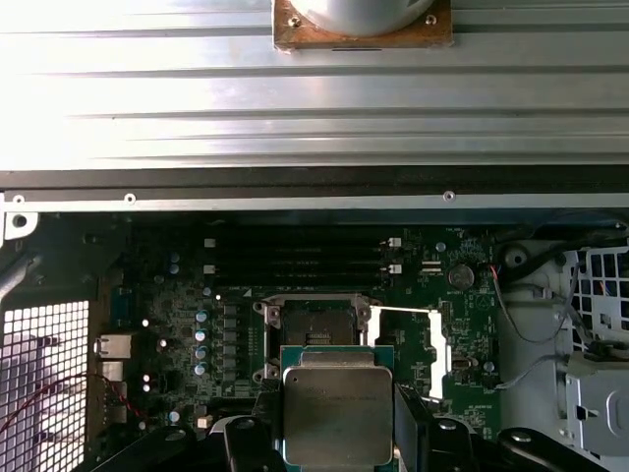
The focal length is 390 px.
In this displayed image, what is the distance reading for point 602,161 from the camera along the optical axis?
13.10 inches

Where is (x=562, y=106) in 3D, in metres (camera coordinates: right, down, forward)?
(0.217, -0.117, 0.336)

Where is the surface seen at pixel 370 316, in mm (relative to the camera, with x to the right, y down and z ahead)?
(43, 59, 301)

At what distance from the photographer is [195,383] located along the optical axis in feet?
1.007

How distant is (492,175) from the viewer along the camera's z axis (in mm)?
164

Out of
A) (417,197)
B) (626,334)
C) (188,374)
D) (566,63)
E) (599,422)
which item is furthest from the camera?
(566,63)

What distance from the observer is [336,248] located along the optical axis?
31.2cm

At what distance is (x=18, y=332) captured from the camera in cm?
21.2

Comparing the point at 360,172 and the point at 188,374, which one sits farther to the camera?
the point at 188,374

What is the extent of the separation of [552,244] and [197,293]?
0.299 metres

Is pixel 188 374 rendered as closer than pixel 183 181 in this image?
No

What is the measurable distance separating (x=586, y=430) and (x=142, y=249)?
0.329 metres

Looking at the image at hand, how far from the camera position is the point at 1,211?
0.559 ft

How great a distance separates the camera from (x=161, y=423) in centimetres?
30.1

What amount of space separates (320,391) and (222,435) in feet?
0.155

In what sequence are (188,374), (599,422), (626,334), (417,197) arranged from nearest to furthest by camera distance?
(417,197) < (599,422) < (626,334) < (188,374)

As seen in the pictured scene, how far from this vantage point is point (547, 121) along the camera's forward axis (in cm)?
33.6

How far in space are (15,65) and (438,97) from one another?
1.262ft

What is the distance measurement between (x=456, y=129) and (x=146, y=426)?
1.153 ft

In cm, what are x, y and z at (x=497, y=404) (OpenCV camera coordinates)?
(14.4, 12.9, 30.2)

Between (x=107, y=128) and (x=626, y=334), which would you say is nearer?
(x=626, y=334)

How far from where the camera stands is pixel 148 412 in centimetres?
30.1

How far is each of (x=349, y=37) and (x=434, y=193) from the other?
0.237 m
